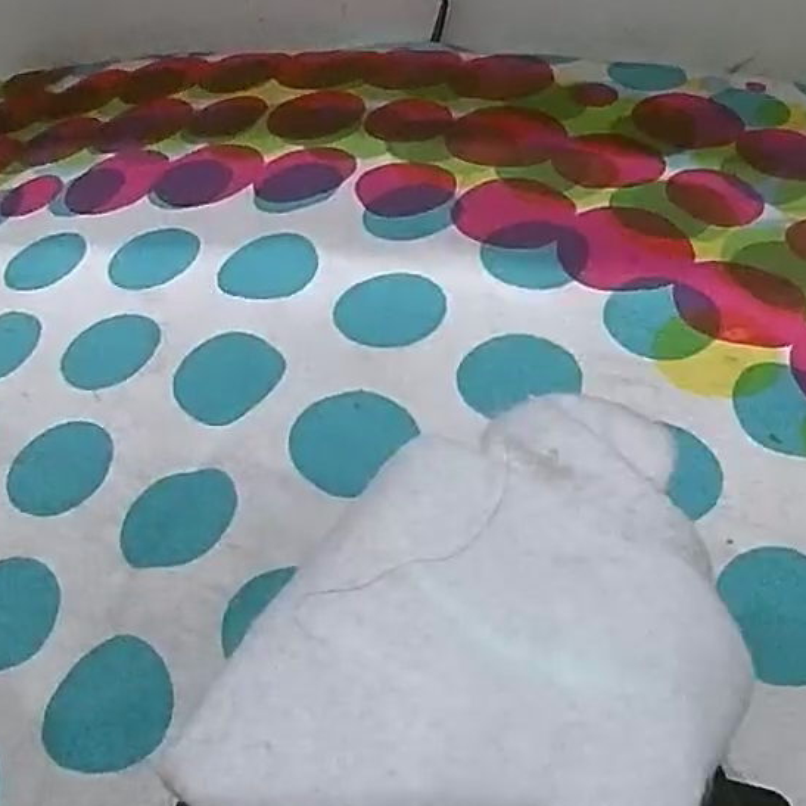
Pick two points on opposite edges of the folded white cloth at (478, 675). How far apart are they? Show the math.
Physical size ≈ 4.8 cm
Edges: (290, 581), (706, 791)
Size in pixels = √((706 - 290)² + (791 - 581)²) = 466 px
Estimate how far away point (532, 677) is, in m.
0.084
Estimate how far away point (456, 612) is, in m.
0.087
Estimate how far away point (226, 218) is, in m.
0.222
